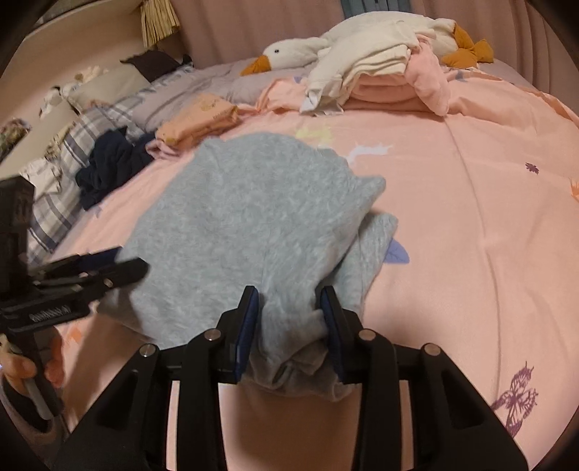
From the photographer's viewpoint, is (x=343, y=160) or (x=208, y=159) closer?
(x=343, y=160)

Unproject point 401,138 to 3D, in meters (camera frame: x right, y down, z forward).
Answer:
(0.154, -0.136, 0.259)

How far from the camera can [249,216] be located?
0.163m

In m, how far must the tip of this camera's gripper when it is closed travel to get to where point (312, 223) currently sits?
0.048

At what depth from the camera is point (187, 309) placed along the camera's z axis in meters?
0.127

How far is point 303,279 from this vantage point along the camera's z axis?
0.346ft

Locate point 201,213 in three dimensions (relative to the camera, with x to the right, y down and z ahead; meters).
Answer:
(-0.074, -0.020, 0.174)

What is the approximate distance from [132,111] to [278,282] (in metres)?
1.003

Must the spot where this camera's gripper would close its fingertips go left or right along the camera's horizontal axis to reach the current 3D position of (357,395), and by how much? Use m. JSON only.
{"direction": "right", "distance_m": 0.037}

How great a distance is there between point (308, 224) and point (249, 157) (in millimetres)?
100

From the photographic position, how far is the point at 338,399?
0.298 ft

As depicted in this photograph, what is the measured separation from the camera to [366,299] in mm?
138

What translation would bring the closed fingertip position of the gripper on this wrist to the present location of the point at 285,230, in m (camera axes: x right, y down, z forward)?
(-0.004, -0.041, 0.017)

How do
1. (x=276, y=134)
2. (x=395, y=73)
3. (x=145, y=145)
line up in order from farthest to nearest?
(x=145, y=145), (x=395, y=73), (x=276, y=134)

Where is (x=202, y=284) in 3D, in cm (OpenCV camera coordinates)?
(-5.8, 3.1, 13.6)

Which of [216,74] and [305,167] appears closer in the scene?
[305,167]

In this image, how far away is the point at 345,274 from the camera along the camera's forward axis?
0.124m

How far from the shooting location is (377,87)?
303 mm

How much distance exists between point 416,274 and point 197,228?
0.169 metres

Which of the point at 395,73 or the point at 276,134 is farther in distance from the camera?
the point at 395,73

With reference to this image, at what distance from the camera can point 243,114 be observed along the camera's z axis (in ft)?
1.529

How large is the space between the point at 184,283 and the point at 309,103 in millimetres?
389

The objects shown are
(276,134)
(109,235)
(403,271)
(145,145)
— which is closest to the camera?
(403,271)

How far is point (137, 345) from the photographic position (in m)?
0.149

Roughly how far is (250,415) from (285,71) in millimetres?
762

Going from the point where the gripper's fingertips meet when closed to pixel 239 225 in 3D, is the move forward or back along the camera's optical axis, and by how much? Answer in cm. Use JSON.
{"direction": "forward", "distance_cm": 3.2}

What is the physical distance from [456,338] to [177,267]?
197mm
